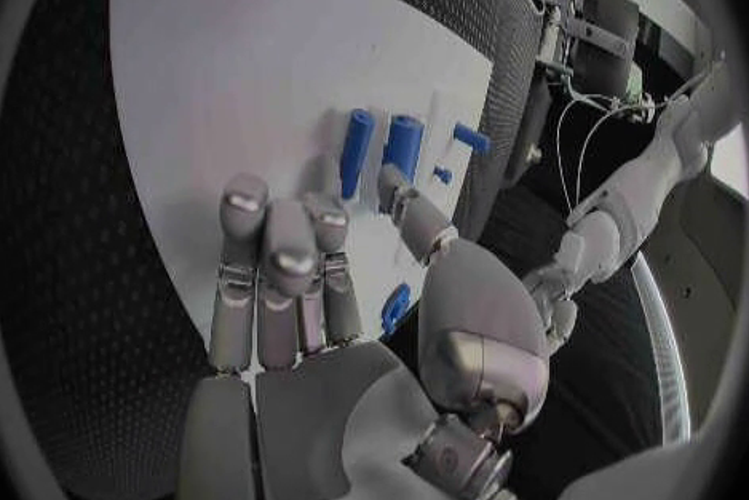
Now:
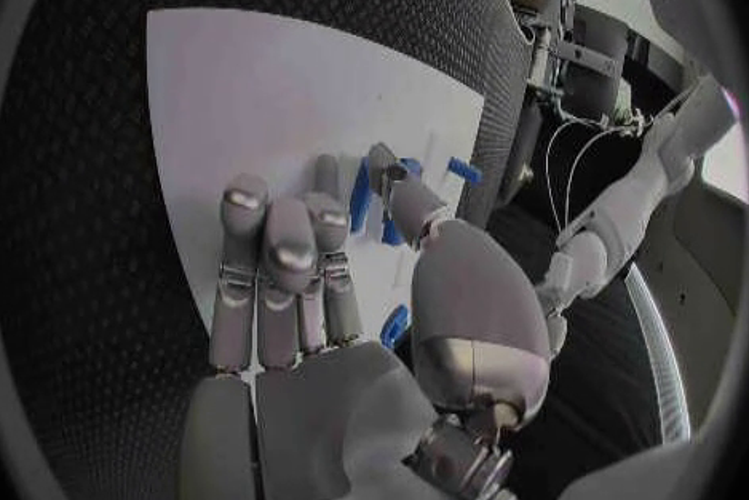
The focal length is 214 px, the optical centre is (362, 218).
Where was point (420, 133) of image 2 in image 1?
[425, 94]
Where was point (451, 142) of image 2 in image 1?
[457, 106]
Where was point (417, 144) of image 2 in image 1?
[420, 104]
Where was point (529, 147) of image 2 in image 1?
[537, 127]
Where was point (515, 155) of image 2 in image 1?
[523, 132]
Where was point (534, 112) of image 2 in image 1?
[543, 91]
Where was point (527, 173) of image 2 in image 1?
[535, 154]
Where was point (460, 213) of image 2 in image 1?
[467, 186]
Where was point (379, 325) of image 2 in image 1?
[379, 306]
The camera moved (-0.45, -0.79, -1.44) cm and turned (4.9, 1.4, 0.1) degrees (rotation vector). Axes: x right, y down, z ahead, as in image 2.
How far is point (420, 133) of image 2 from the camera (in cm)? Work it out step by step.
Match in image 1: (425, 94)
Lens distortion: too large to triangulate
Depth ≈ 19.8 cm
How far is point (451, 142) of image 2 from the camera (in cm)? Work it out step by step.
Match in image 1: (457, 106)
Lens distortion: too large to triangulate
Depth ≈ 24.8 cm
